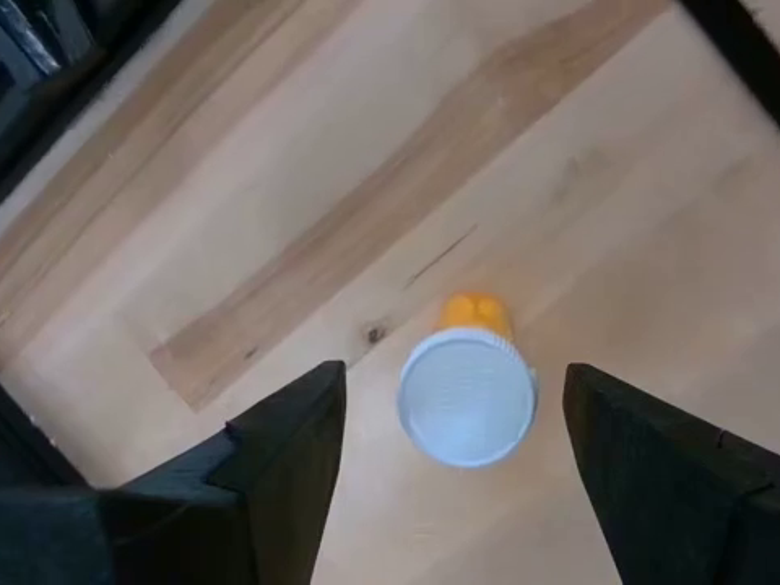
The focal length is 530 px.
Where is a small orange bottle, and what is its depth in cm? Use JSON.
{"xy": [462, 390], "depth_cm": 9.6}
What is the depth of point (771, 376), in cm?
14.4
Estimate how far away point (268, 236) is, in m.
0.157
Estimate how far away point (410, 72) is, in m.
0.144
